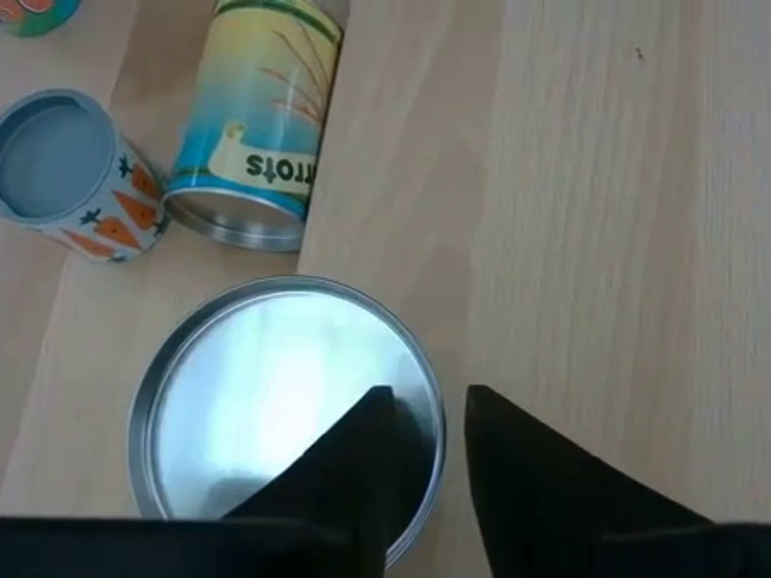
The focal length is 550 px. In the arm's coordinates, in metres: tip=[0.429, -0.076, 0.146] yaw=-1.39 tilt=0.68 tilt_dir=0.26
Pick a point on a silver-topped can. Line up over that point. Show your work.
Silver-topped can: at (273, 407)
Where the gripper would land: (426, 407)
Offset right in the image ≈ -0.032 m
Offset up in the image ≈ 0.001 m
Image right, in the arm's axes = (cos(yaw), sin(yaw)) = (cos(-1.39), sin(-1.39)) = (0.180, -0.984)
Image up, in the arm's axes = (-sin(yaw), cos(yaw)) = (0.984, 0.180)
Move = offset right × image right + offset up × image up = -0.032 × (0.180, -0.984) + 0.001 × (0.984, 0.180) = (-0.005, 0.032) m
Goal = tip + move = (0.429, -0.076) + (-0.005, 0.032) = (0.424, -0.044) m
Length of the move = √((-0.005)² + 0.032²) = 0.032 m
Already lined up (within 0.02 m)? 0.032 ≥ 0.02, so no
